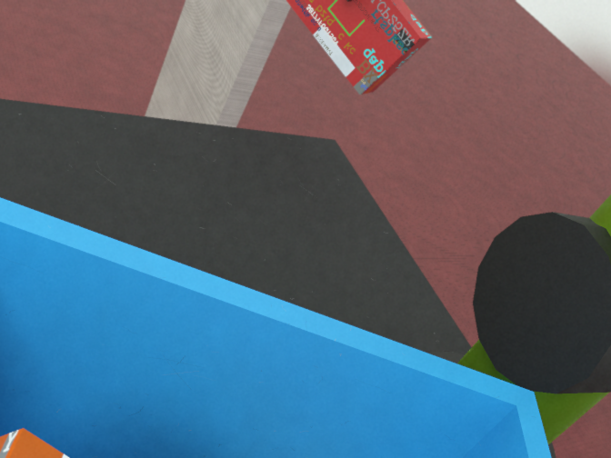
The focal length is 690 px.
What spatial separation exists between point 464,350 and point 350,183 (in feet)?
0.761

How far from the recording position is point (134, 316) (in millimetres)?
317

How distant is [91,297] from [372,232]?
1.448ft

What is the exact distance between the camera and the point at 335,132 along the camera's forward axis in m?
2.524

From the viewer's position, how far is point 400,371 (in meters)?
0.332

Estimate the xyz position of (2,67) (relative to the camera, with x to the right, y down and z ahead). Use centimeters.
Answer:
(-85.3, -45.4, 194.7)

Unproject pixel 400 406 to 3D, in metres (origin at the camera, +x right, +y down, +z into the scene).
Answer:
(0.048, 0.089, 0.348)

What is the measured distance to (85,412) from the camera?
0.363 metres

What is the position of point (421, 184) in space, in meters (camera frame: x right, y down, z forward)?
(0.422, -0.164, 2.515)

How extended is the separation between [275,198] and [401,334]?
7.25 inches

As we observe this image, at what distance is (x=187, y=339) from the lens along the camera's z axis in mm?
325

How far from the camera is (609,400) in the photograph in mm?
2031

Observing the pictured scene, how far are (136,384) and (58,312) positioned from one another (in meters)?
0.057

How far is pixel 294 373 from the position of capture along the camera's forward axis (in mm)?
336

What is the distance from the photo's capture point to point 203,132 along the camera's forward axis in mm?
720

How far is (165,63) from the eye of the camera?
141.5cm

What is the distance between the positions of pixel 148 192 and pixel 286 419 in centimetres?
31.4

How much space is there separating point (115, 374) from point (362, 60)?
0.493 metres
